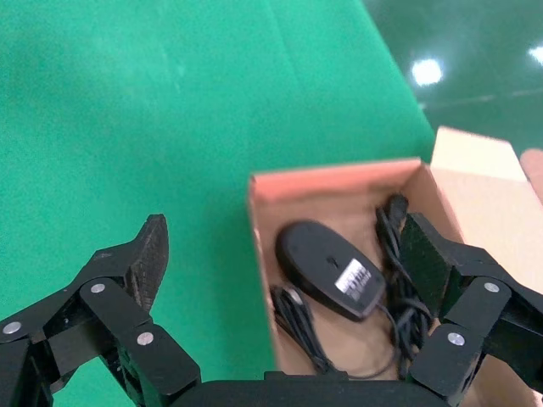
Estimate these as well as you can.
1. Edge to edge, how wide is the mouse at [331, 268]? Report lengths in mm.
Approx. 63mm.
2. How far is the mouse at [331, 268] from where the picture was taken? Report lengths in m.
Approx. 0.338m.
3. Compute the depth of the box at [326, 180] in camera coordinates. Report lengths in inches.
Approx. 14.3in.
